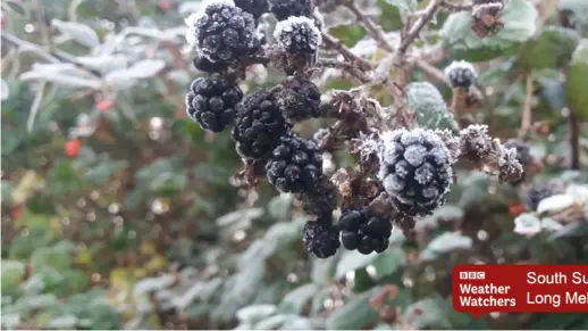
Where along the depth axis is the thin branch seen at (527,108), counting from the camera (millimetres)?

294

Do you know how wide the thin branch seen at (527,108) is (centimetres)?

0.3

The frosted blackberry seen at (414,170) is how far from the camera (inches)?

7.0

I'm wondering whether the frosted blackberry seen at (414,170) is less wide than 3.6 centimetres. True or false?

true

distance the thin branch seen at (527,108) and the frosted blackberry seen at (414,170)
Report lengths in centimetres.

12.6

